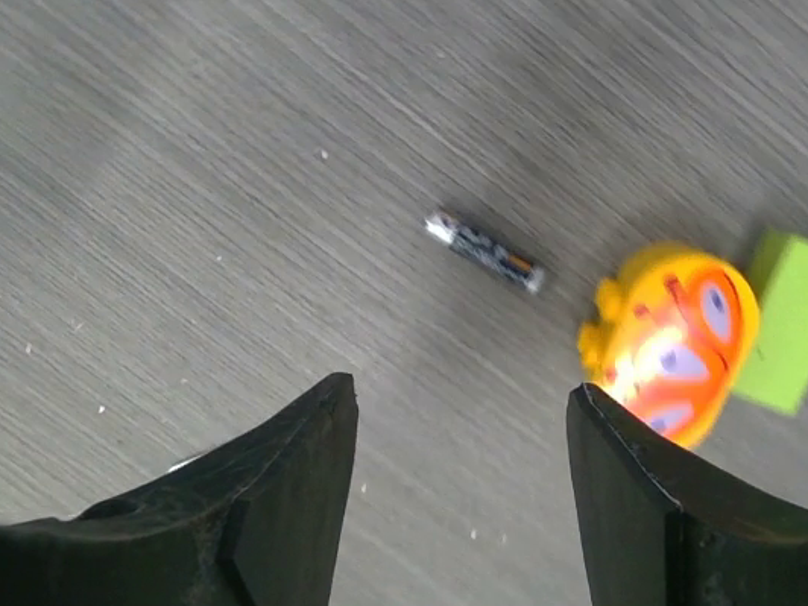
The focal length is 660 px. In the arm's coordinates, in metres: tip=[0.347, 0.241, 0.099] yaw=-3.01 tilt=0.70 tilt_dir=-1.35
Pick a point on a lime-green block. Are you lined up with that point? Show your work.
Lime-green block: pixel (807, 278)
Going straight down, the gripper lands at: (482, 320)
Offset right in the image ≈ 0.097 m
Offset up in the image ≈ 0.019 m
Image right, in the arm's axes = (cos(yaw), sin(yaw)) = (cos(-3.01), sin(-3.01)) = (-0.991, -0.131)
Image up, in the arm's axes = (-sin(yaw), cos(yaw)) = (0.131, -0.991)
Move = offset right × image right + offset up × image up = 0.097 × (-0.991, -0.131) + 0.019 × (0.131, -0.991) = (-0.094, -0.032) m
Target = tip + move = (0.347, 0.241) + (-0.094, -0.032) = (0.253, 0.209) m
Length of the move = √((-0.094)² + (-0.032)²) = 0.099 m
Lined up (within 0.02 m)? 0.099 ≥ 0.02, so no
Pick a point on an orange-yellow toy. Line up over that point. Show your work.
Orange-yellow toy: pixel (669, 342)
Going straight down, the gripper lands at: (482, 320)
Offset right in the image ≈ 0.057 m
Offset up in the image ≈ 0.002 m
Image right, in the arm's axes = (cos(yaw), sin(yaw)) = (cos(-3.01), sin(-3.01)) = (-0.991, -0.131)
Image up, in the arm's axes = (-sin(yaw), cos(yaw)) = (0.131, -0.991)
Move = offset right × image right + offset up × image up = 0.057 × (-0.991, -0.131) + 0.002 × (0.131, -0.991) = (-0.056, -0.009) m
Target = tip + move = (0.347, 0.241) + (-0.056, -0.009) = (0.291, 0.232) m
Length of the move = √((-0.056)² + (-0.009)²) = 0.057 m
Lined up before the move (within 0.02 m)? 0.057 ≥ 0.02, so no
